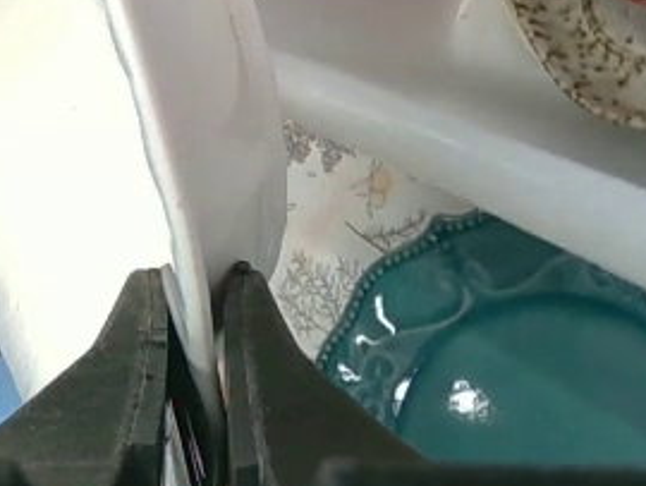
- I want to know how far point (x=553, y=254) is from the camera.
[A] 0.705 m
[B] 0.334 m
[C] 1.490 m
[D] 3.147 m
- B
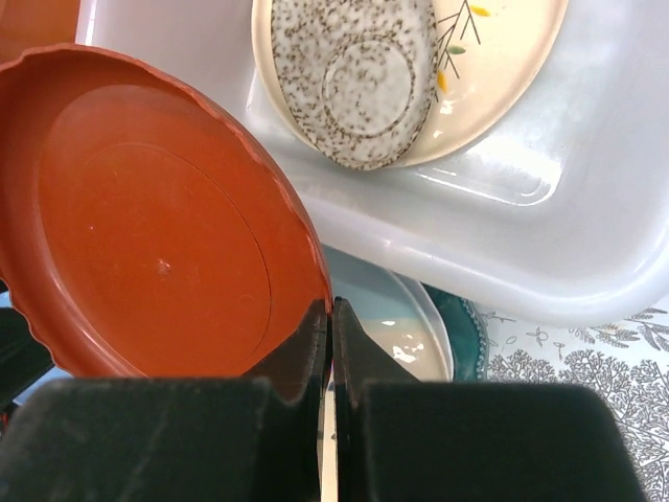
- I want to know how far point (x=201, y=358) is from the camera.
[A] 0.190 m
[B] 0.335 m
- A
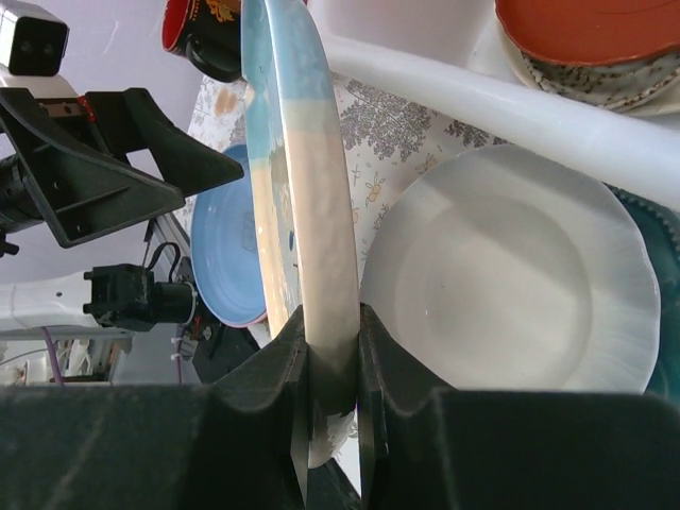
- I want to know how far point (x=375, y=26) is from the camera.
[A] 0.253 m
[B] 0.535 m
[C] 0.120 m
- A
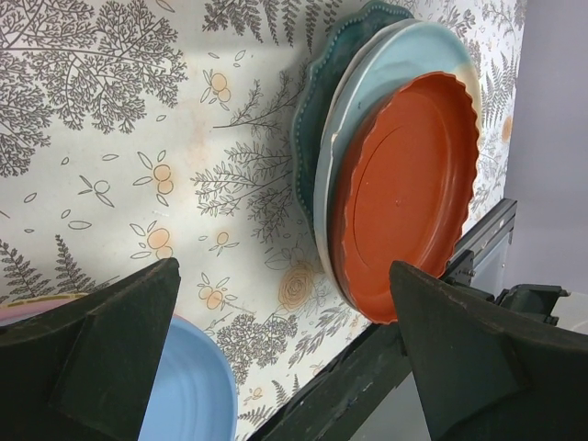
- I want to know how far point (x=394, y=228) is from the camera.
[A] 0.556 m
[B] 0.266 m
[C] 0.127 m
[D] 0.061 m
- B
